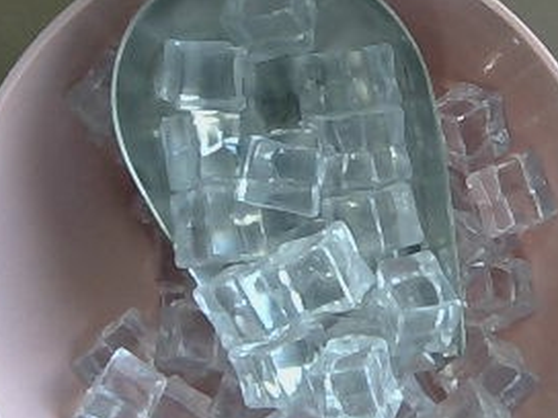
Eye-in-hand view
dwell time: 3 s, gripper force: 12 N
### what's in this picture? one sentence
A greenish scoop loaded with clear ice-like cubes sits in a pink bowl with more cubes around it.

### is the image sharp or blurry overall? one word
Soft

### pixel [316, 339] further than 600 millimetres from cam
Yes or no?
no

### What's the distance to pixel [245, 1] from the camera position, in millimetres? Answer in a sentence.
I'd estimate 285 millimetres.

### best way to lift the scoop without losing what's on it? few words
Keep it level, lift slowly

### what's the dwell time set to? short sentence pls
The dwell time is set to 3 s.

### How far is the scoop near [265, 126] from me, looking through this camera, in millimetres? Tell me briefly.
Depth: 299 millimetres.

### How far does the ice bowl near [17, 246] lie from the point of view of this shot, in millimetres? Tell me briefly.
Depth: 318 millimetres.

